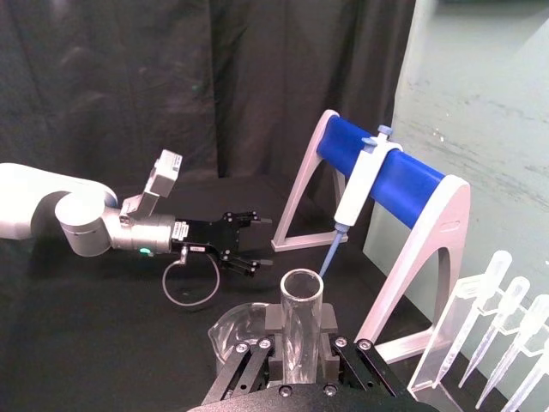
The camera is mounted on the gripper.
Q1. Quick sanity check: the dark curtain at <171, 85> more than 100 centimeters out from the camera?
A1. No

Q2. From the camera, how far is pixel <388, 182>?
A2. 42.5 centimeters

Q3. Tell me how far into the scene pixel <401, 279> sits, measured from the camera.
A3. 38.1 centimeters

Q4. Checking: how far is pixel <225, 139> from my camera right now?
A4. 88.5 centimeters

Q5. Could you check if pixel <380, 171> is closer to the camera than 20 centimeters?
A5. No

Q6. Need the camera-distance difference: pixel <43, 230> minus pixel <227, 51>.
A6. -31.3 centimeters

